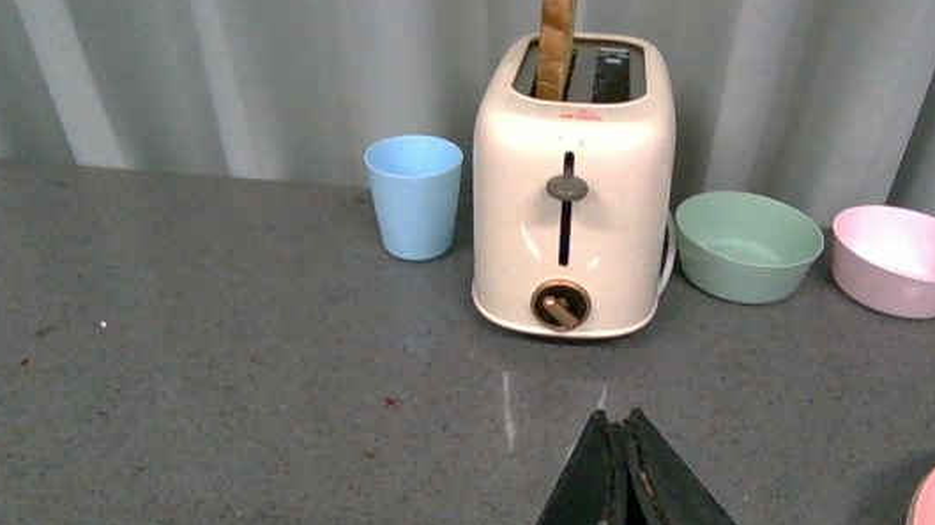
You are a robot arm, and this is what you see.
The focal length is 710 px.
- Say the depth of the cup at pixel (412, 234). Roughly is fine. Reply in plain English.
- The cup at pixel (412, 234) appears at a camera distance of 22 inches.
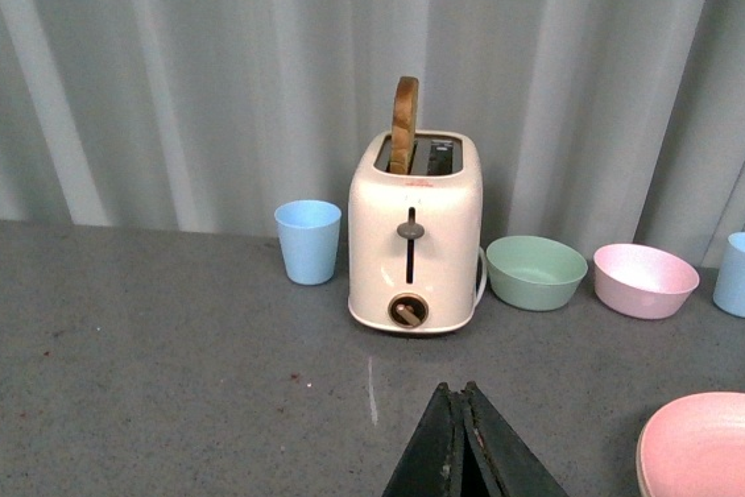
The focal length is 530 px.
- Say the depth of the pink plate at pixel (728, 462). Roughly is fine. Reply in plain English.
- The pink plate at pixel (728, 462) appears at a camera distance of 16 inches.
